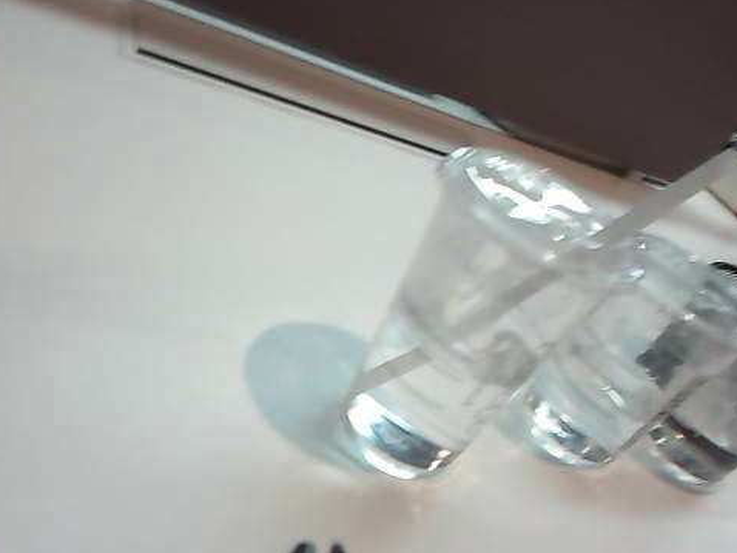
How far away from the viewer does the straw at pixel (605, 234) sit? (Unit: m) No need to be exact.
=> I'd say 0.29 metres.
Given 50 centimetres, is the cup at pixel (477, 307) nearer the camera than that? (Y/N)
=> Y
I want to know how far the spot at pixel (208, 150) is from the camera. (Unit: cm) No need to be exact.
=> Maybe 52 centimetres.
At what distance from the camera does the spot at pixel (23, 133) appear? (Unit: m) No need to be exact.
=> The depth is 0.44 metres.
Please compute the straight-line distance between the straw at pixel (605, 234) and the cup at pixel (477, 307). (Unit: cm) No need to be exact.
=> ~6 centimetres
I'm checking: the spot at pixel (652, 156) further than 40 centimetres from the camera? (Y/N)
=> Y
